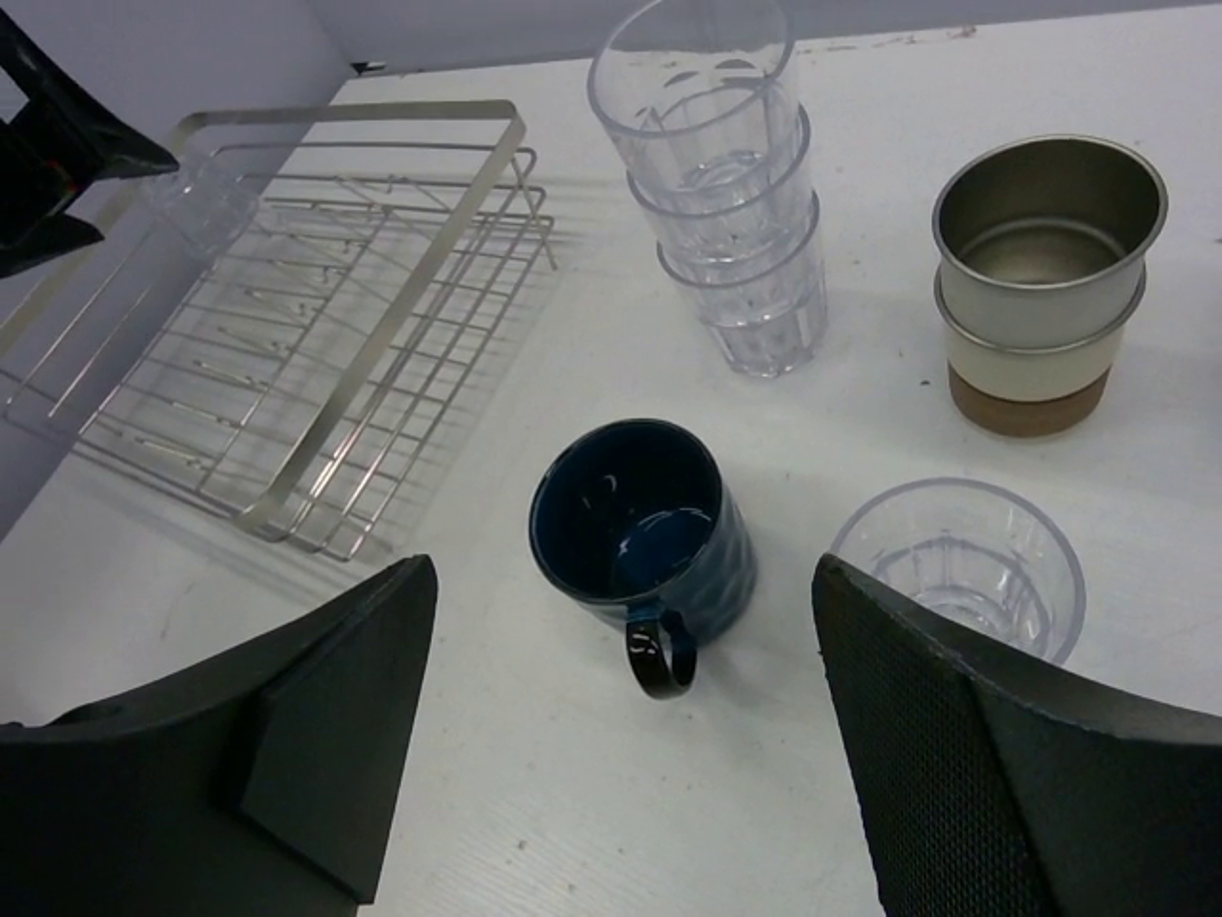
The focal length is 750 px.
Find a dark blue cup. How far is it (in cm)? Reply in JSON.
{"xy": [638, 533], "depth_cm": 39.7}
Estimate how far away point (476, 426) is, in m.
0.496
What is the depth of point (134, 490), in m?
0.605
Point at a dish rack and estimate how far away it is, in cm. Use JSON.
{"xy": [308, 390], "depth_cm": 58.1}
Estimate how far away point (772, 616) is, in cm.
36.1
